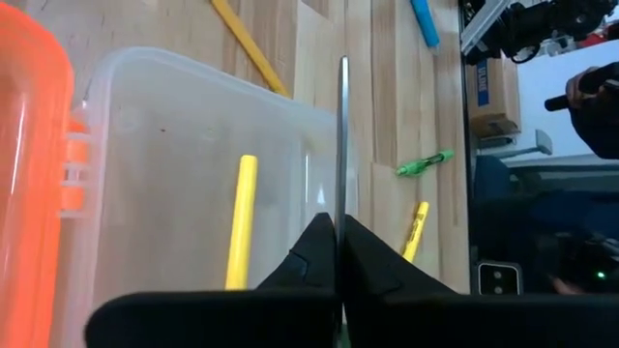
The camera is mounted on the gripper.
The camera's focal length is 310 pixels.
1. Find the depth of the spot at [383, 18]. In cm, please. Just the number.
29.7
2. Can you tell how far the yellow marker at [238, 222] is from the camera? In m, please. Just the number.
0.155
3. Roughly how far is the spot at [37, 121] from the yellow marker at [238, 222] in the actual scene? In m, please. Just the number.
0.086
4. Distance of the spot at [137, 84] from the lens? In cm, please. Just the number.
13.2
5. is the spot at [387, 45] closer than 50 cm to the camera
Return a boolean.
True
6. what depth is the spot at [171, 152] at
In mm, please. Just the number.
144
